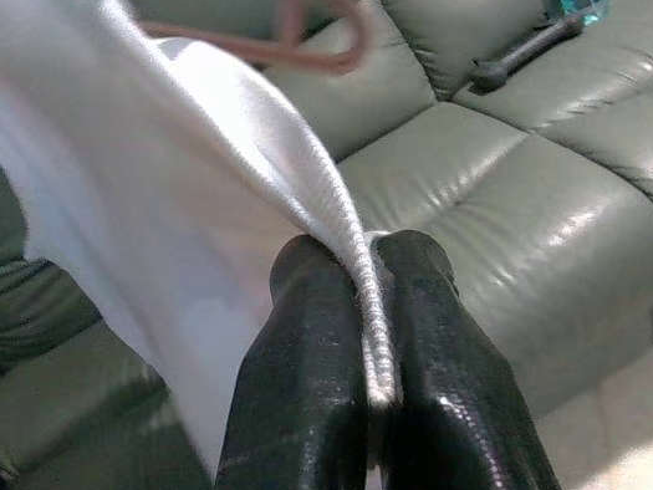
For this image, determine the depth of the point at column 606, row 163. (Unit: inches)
24.9in
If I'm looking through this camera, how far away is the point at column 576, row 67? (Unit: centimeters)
80.4cm
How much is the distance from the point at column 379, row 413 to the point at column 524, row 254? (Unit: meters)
0.591m
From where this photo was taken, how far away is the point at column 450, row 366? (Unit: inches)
2.3in
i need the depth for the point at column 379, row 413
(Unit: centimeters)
6.3cm
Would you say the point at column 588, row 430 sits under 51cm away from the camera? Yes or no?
no
